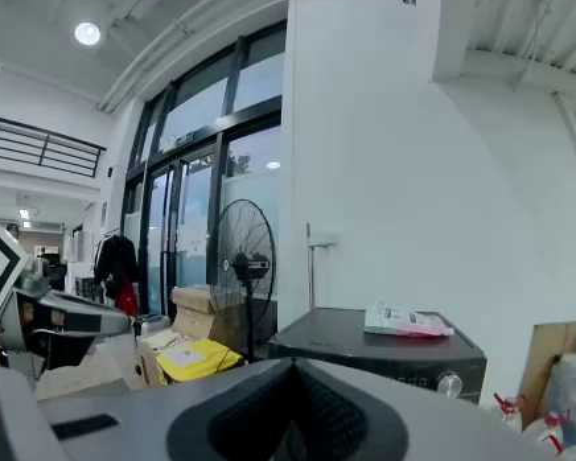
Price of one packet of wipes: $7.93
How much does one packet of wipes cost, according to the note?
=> $7.93
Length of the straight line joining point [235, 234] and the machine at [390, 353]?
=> The distance is about 1.7 m.
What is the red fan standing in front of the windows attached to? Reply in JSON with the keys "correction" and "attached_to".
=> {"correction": "The fan is black, not red.", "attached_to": "an upright black pole"}
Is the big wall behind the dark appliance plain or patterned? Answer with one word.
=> Plain
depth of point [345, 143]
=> Looks like 1.3 m.
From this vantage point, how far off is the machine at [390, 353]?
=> I'd estimate 0.4 m.
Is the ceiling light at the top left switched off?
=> No, it's on.
